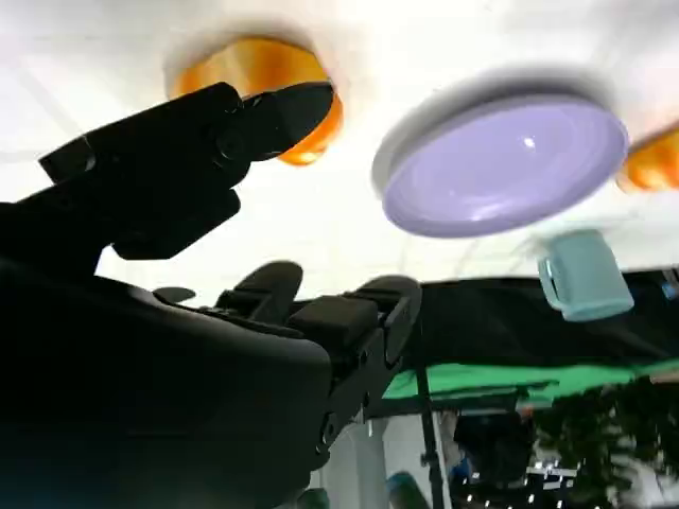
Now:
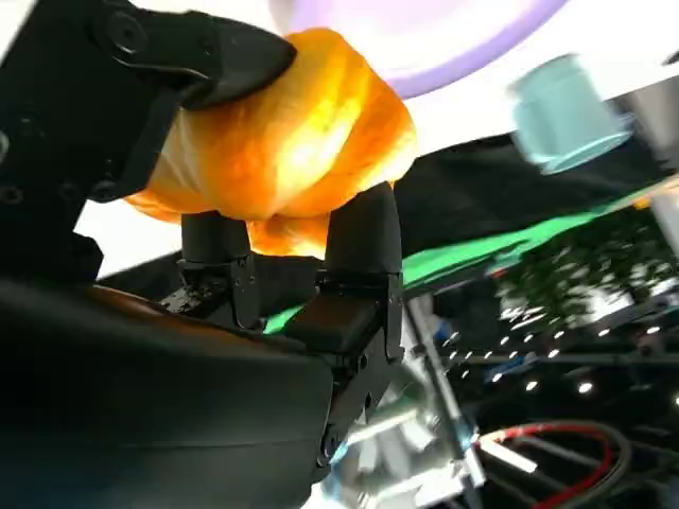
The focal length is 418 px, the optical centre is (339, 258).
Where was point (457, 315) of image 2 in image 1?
[480, 451]
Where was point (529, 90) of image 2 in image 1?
[558, 249]
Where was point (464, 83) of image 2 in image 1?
[504, 233]
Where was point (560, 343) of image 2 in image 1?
out of view
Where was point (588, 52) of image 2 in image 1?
[610, 231]
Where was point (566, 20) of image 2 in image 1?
[587, 207]
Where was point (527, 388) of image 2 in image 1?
out of view
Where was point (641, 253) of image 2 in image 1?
out of view
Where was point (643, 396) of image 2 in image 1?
out of view
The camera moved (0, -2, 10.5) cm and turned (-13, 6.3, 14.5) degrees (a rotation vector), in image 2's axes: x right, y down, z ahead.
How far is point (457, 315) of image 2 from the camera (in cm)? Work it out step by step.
Match in image 1: (480, 451)
Lens distortion: small
Corrected for the turn = (480, 451) rotated by (13, -6.3, -14.5) degrees = (452, 311)
Parallax in x = 452 - 457 = -5 px, too small to triangulate
Depth: about 337.4 cm
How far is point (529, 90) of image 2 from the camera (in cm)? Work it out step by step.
Match in image 1: (558, 249)
Lens distortion: small
Corrected for the turn = (558, 249) rotated by (13, -6.3, -14.5) degrees = (490, 106)
Parallax in x = 490 - 529 = -39 px
Pixels from centre = 490 - 339 = 151 px
Depth = (focal length * move right - pixels from centre * move ahead) / parallax = (418 * 0 - 151 * 10.5) / (-39) = (0 - 1585.5) / (-39) = -1585.5 / (-39) = 40.7 cm
